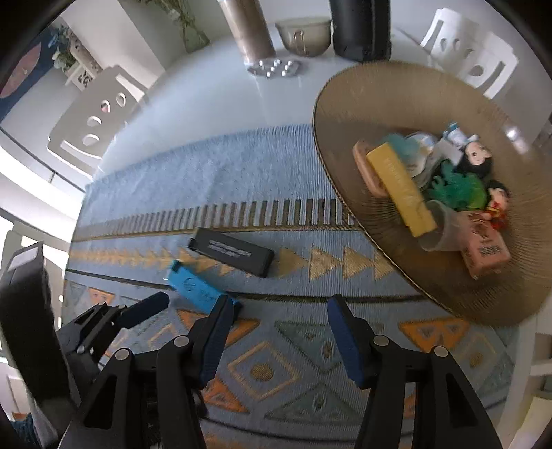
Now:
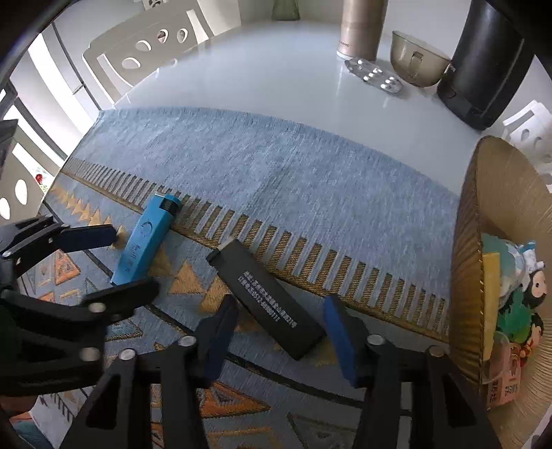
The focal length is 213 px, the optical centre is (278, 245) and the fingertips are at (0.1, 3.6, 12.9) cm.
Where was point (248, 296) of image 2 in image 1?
[216, 253]
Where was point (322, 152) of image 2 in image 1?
[243, 146]
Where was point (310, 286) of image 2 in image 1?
[256, 228]
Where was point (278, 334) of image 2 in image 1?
[243, 266]
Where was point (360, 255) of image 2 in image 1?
[284, 195]
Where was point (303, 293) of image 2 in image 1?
[253, 234]
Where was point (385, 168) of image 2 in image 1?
[289, 134]
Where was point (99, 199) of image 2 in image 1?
[113, 242]
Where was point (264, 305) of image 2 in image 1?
[227, 253]
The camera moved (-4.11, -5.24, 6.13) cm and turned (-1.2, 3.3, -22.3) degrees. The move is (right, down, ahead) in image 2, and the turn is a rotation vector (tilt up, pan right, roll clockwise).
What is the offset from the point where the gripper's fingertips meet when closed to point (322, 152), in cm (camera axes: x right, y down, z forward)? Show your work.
Same point in image 1: (243, 146)
Lens distortion: small
Corrected for the turn = (243, 146) rotated by (1.2, -3.3, 22.3) degrees = (272, 132)
Disparity in x = 272 - 322 = -50 px
Pixels from centre = 272 - 278 = -6 px
Depth = (focal length · move right - pixels from centre · move ahead) / disparity = (213 · (-4.11) - (-6) · 6.13) / (-50) = (-875.43 - (-36.78)) / (-50) = -838.65 / (-50) = 16.8 cm
Right of the camera ≈ 3.8 cm
Down from the camera ≈ -7.9 cm
Offset = (right, down, depth) - fingertips = (3.8, -7.9, 16.8) - (0.1, 3.6, 12.9) = (3.7, -11.5, 3.9) cm
Between the fingers? no
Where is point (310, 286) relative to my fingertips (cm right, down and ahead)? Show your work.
Same point in image 1: (256, 228)
Lens distortion: small
Corrected for the turn = (256, 228) rotated by (1.2, -3.3, 22.3) degrees = (253, 214)
Disparity in y = 214 - 286 = -72 px
Pixels from centre = 214 - 245 = -31 px
Depth = (focal length · move down - pixels from centre · move ahead) / disparity = (213 · (-5.24) - (-31) · 6.13) / (-72) = (-1116.12 - (-190.03)) / (-72) = -926.09 / (-72) = 12.9 cm
Right of the camera = (x - centre x) · depth / focal length = (310 - 278) · 12.9 / 213 = 1.9 cm
Down from the camera = (y - centre y) · depth / focal length = (286 - 245) · 12.9 / 213 = 2.5 cm
Offset = (right, down, depth) - fingertips = (1.9, 2.5, 12.9) - (0.1, 3.6, 12.9) = (1.8, -1.1, 0.0) cm
Between the fingers? maybe
